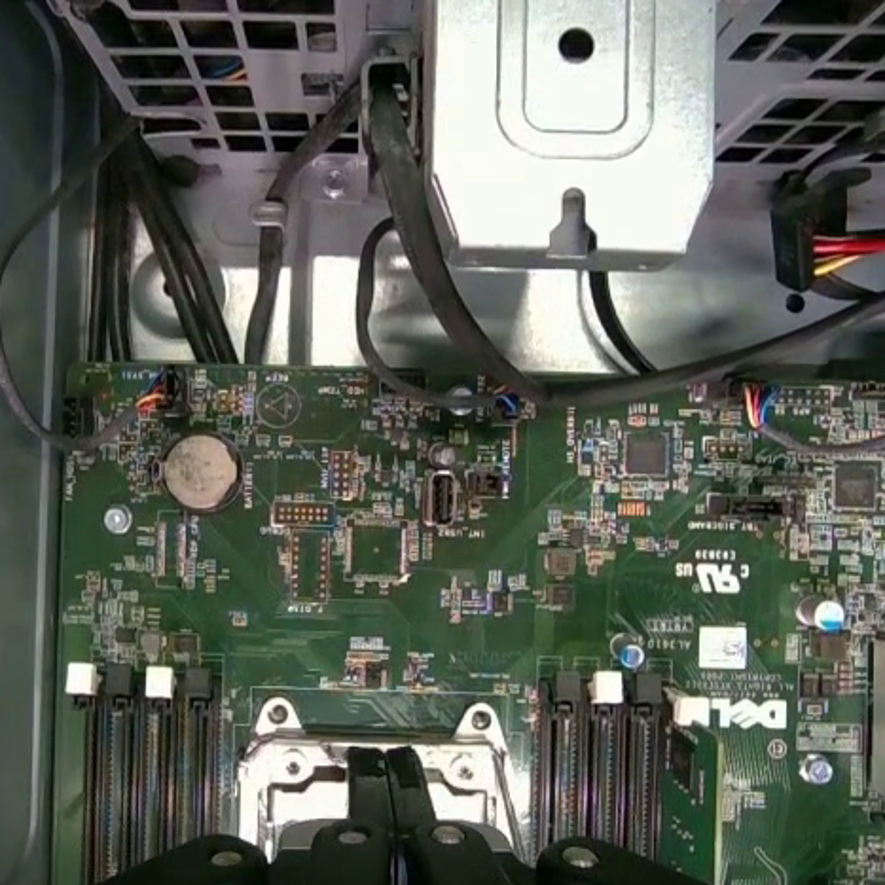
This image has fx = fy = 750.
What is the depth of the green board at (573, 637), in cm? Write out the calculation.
Physical size ~ 22.6 cm
Endpoints: (59, 629), (870, 642)
Apparent size = sqrt((870 - 59)**2 + (642 - 629)**2) = 811 px
Depth = focal length * physical size / apparent size = 750 * 22.6 / 811 = 20.9 cm
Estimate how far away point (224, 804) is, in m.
0.205
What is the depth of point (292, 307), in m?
0.225
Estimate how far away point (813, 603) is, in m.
0.201
